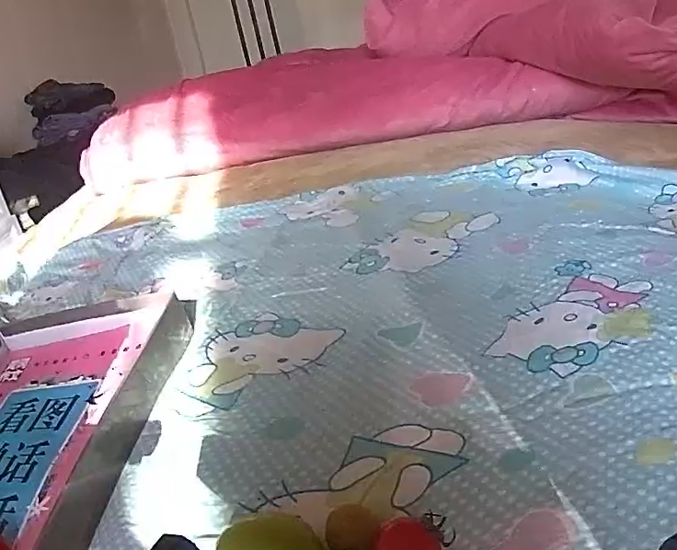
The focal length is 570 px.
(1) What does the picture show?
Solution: A sunlit bed has a light blue Hello Kitty sheet spread over it, with bright pink bedding behind and a pink book with Chinese text at the left.
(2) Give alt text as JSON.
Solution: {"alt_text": "Sunlight falling across a blue cartoon-cat sheet, with pink bedding behind it and a pink Chinese book at the left edge"}
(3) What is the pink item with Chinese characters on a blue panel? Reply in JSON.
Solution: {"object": "book"}
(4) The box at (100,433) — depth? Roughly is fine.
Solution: approximately 0.30 metres
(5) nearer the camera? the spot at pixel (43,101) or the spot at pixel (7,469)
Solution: the spot at pixel (7,469)
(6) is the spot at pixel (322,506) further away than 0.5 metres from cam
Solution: no
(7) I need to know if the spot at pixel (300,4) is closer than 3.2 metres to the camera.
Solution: yes
